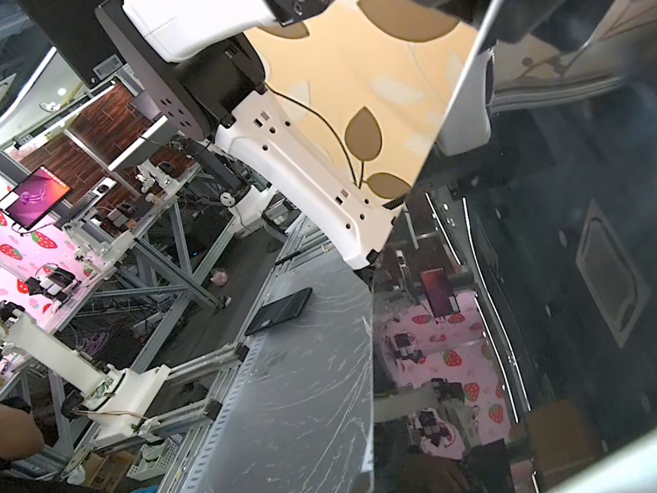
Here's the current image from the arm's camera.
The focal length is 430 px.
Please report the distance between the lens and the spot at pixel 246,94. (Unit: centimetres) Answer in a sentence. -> The spot at pixel 246,94 sits 44.9 centimetres from the camera.
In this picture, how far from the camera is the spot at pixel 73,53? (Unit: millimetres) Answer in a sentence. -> Relative to the camera, the spot at pixel 73,53 sits at a depth of 824 millimetres.
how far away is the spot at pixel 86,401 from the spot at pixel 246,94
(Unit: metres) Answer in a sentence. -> Measured in 3D, the distance from the spot at pixel 246,94 to the spot at pixel 86,401 is 0.795 metres.
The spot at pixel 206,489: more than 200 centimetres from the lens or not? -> no
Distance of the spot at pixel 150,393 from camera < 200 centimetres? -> yes
